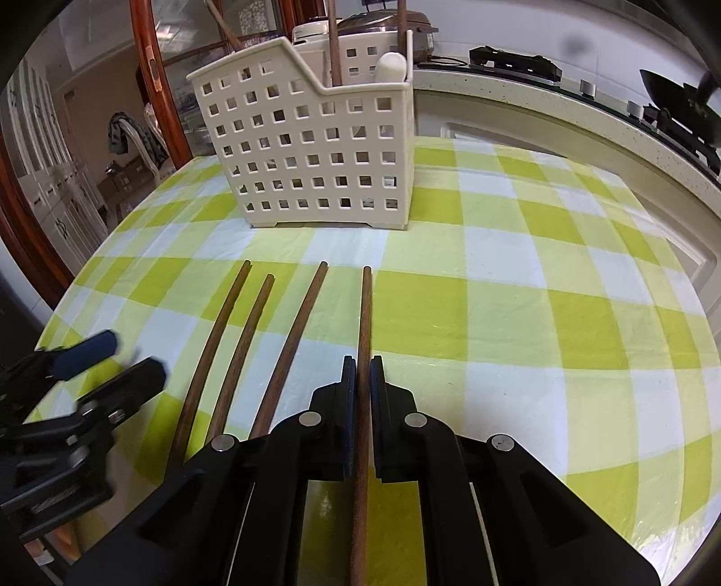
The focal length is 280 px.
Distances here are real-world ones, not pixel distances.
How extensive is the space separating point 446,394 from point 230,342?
0.124 metres

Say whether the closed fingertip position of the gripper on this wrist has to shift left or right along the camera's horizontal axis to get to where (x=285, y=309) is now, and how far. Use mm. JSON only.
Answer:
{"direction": "left", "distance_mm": 48}

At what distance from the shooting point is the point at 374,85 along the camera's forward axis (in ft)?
0.390

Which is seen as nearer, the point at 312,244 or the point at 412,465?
the point at 412,465

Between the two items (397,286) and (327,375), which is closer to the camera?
(327,375)

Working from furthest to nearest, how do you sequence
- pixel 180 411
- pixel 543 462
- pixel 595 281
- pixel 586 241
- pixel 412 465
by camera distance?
pixel 586 241, pixel 595 281, pixel 180 411, pixel 543 462, pixel 412 465

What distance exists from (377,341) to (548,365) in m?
0.094

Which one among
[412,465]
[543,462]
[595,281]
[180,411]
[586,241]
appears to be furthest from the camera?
[586,241]

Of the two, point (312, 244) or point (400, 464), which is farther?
point (312, 244)

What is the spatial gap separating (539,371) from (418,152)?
28.5cm

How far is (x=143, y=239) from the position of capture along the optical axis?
266 millimetres

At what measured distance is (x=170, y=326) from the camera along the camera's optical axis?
0.548 feet

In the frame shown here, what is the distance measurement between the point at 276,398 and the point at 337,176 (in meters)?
0.142

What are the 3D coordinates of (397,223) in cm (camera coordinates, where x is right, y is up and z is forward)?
(2.5, 5.4, 19.7)

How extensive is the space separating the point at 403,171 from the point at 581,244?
0.527 ft

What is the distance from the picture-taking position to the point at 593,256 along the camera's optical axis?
0.544 ft

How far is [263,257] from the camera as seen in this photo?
0.658 feet

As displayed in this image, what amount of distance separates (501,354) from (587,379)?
0.056m

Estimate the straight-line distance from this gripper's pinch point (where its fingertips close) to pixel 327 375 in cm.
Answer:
1.9

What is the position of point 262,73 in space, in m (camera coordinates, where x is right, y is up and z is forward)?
(-0.061, 0.136, 0.119)

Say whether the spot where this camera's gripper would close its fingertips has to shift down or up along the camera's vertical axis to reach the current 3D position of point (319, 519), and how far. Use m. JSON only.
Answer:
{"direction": "down", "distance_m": 0.056}

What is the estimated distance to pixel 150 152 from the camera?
4.733 feet

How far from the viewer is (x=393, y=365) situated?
13.5 centimetres

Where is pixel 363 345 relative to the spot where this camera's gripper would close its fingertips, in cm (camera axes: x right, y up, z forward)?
(0.0, 1.2, 1.3)

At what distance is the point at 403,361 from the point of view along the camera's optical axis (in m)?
0.135

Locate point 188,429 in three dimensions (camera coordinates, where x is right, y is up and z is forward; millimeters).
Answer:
(-95, -72, 117)

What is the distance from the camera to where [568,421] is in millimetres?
99
